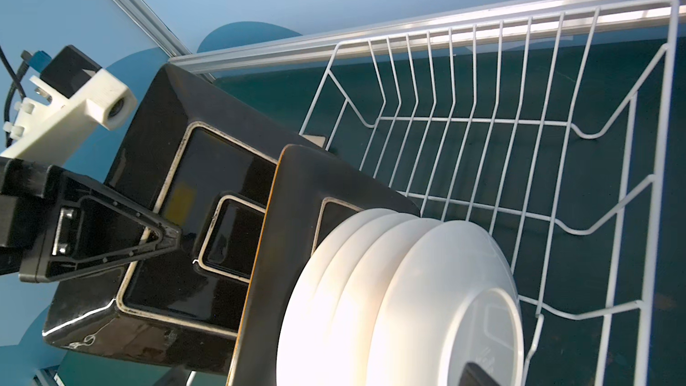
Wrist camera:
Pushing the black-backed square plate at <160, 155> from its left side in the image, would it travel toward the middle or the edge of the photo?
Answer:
the middle
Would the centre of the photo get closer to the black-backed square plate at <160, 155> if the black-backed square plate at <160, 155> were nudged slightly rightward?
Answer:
yes
